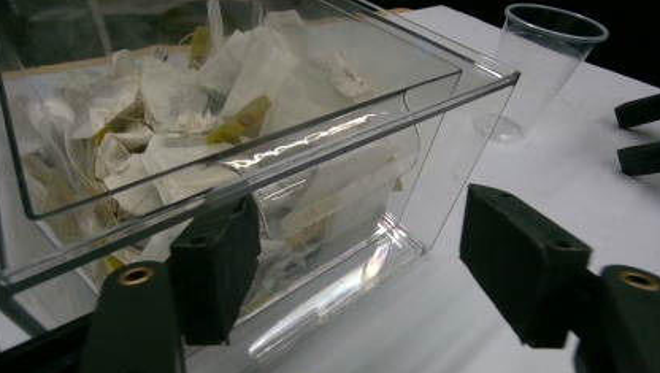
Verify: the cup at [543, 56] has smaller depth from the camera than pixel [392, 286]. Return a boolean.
False
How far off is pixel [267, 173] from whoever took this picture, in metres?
Maybe 0.067 metres.
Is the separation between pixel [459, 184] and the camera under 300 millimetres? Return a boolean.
True
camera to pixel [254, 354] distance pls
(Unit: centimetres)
Somewhere near 15.1 centimetres.
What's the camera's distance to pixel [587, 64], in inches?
The depth is 17.9 inches.
